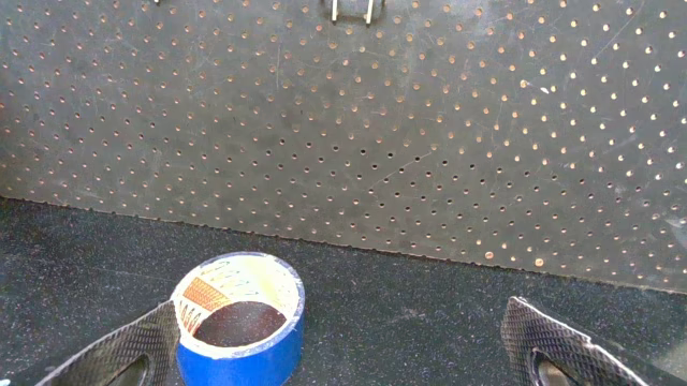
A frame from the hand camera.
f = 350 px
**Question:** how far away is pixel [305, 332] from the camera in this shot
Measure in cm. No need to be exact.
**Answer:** Approx. 28 cm.

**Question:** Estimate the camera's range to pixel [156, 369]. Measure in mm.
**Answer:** Approx. 86 mm.

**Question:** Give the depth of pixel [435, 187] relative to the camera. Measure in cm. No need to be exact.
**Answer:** Approx. 35 cm.

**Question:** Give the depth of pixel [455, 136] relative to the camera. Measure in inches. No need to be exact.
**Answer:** Approx. 13 in.

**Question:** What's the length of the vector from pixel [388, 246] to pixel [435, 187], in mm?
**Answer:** Approx. 81 mm.

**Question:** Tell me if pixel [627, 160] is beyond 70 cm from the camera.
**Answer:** Nope.

